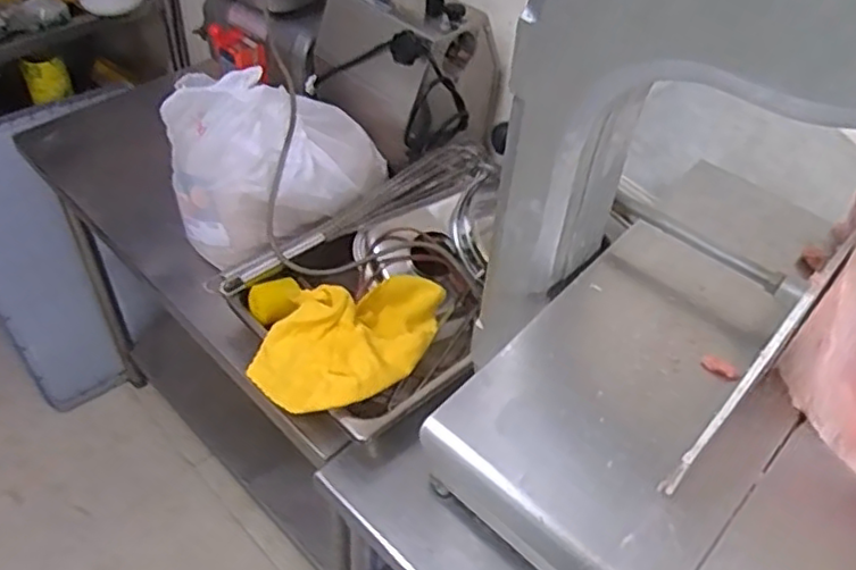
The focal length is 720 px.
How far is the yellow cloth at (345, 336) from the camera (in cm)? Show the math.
Edge pixels: (250, 296), (445, 296)
Real size ≈ 25.4 cm
Size in the image = 445 - 250 = 195 px
Depth = focal length · real size / size in the image = 720 · 25.4 / 195 = 93.8 cm
